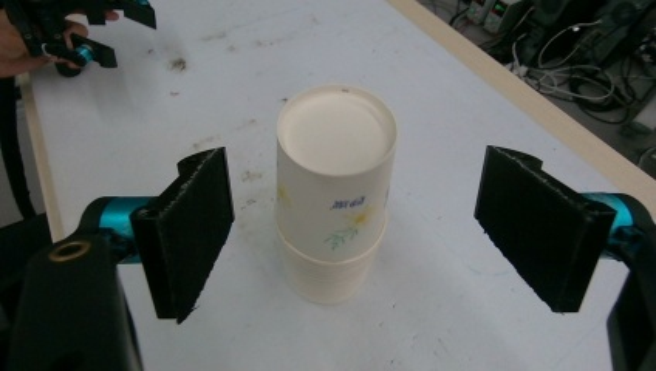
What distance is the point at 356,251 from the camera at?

Relative to the camera, the point at 356,251 sits at a depth of 19.2cm.

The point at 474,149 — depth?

The estimated depth of the point at 474,149 from the camera is 37.7cm.

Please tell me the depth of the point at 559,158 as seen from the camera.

The camera is separated from the point at 559,158 by 37.4cm.

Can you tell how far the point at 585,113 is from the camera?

Relative to the camera, the point at 585,113 sits at a depth of 133.7cm.

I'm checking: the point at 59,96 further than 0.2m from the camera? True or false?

true

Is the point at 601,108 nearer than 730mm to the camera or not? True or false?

false

